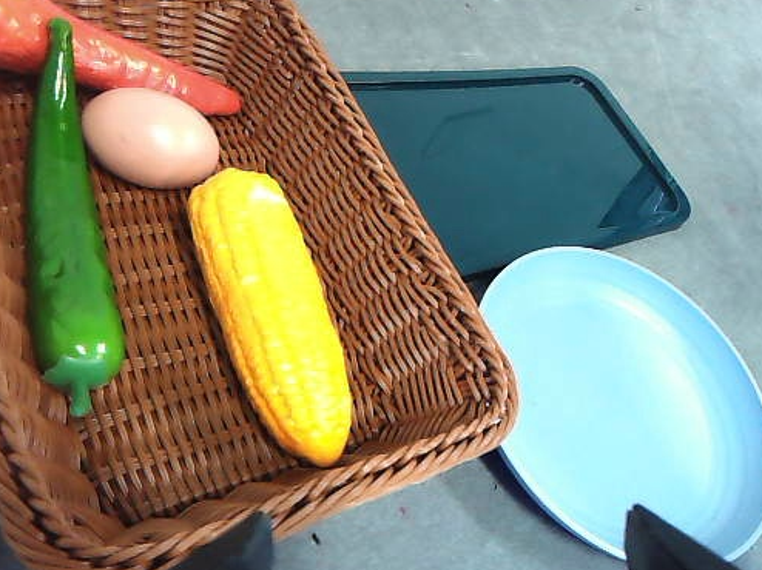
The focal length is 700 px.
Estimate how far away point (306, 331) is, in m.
0.287
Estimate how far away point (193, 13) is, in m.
0.374
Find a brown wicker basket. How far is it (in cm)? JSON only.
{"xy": [409, 253], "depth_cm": 33.5}
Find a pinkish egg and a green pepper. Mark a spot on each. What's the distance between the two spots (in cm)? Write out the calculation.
Pinkish egg: pixel (148, 137), depth ~ 31.5 cm
Green pepper: pixel (65, 253), depth ~ 27.8 cm
Gap across the image ~ 6.0 cm
Depth gap = 31.5 - 27.8 = 3.7 cm
Straight-line distance = sqrt(gap across the image**2 + depth gap**2) = sqrt(6.0**2 + 3.7**2) = 7.0 cm
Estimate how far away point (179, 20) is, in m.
0.373
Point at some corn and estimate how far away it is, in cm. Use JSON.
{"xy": [270, 313], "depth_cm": 28.4}
